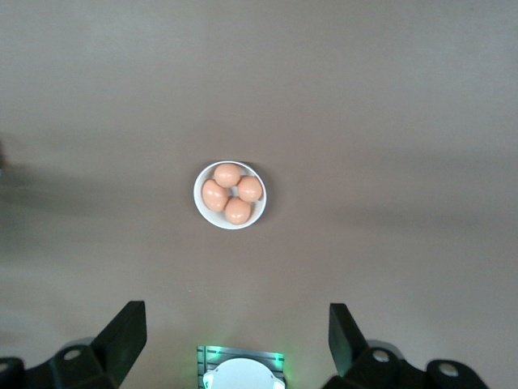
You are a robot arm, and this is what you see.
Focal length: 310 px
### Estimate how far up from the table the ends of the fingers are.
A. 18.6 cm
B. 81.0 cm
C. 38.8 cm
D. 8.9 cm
C

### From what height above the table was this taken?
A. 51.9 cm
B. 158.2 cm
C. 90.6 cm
A

